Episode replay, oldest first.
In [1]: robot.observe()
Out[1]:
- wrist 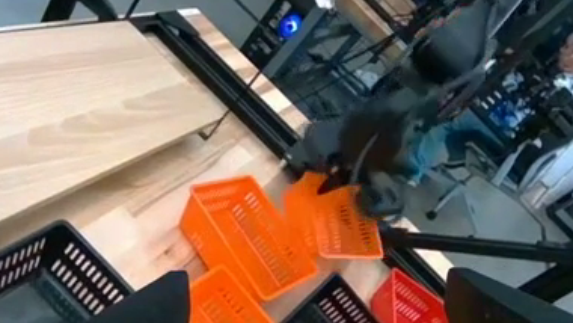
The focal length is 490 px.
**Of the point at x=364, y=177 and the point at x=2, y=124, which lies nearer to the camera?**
the point at x=2, y=124

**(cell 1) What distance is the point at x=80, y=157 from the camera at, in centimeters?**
48.0 centimeters

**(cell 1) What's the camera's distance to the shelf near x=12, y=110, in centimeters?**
46.5 centimeters

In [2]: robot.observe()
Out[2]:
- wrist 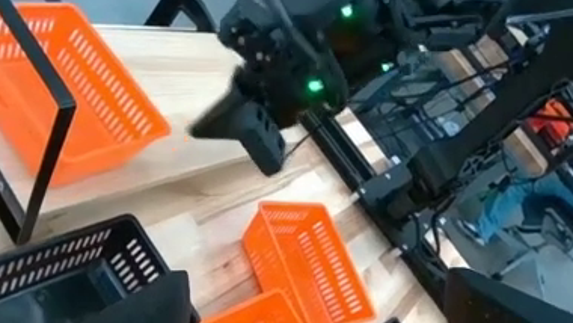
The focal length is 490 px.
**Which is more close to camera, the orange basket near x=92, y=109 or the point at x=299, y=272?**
the orange basket near x=92, y=109

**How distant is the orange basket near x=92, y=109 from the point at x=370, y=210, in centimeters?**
46.3 centimeters

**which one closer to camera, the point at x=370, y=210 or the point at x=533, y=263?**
the point at x=370, y=210

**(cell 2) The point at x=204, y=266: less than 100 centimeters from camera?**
yes

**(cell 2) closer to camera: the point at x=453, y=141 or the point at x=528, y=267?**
the point at x=453, y=141

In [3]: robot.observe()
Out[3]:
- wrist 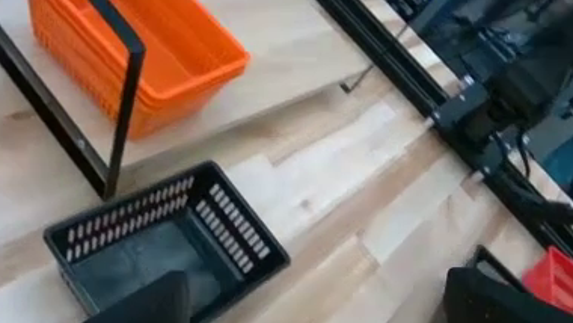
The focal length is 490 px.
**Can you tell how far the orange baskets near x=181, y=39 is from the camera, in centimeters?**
44.2 centimeters

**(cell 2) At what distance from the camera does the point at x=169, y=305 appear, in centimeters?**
8.7 centimeters

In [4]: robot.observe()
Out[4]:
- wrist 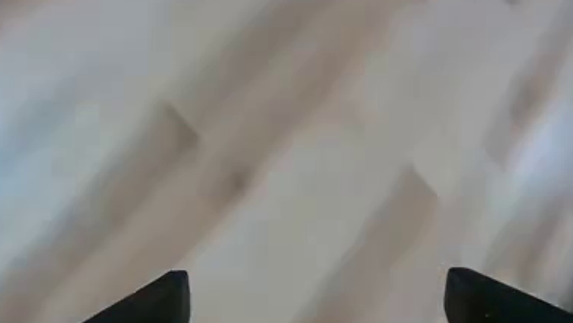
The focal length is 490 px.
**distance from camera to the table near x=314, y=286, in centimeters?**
34.7 centimeters

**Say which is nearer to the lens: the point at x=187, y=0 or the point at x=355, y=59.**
the point at x=187, y=0

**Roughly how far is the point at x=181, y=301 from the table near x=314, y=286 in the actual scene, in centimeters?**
26.3 centimeters

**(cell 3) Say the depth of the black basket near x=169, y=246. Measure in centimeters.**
40.9 centimeters

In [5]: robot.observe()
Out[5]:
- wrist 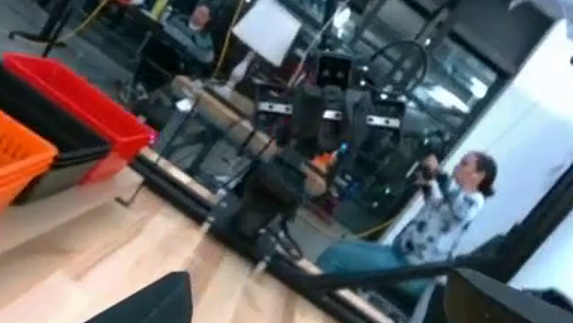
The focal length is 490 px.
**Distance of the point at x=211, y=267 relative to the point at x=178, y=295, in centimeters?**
59.8 centimeters

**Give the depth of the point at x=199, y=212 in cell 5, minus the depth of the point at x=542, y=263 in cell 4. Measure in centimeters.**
32.3 centimeters

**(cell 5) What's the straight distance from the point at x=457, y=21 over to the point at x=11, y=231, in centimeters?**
488.7 centimeters

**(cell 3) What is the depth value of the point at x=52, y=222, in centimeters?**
37.0 centimeters

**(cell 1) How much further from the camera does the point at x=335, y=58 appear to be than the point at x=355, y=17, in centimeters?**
102.3 centimeters

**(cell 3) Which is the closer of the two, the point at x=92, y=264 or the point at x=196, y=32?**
the point at x=92, y=264

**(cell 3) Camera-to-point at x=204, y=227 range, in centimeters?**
43.5 centimeters

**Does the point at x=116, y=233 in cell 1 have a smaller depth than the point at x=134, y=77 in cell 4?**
no

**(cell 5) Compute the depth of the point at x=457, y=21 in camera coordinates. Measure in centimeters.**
471.4 centimeters

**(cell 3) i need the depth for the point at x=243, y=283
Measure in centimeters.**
41.9 centimeters

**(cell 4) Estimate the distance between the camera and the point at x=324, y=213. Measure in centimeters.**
36.3 centimeters

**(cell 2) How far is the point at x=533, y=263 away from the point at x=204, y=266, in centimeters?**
333.9 centimeters

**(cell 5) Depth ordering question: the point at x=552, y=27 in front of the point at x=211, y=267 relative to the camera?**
no

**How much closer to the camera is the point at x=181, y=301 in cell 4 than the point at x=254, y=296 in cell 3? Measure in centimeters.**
32.8 centimeters

